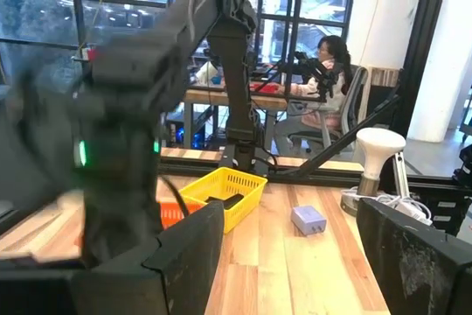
remaining stroke from the gripper tips to the orange basket seen at (172, 214) = 12.3 inches
in-plane offset from the gripper's centerline to the orange basket seen at (172, 214) = left by 6.7 inches and down by 7.4 inches
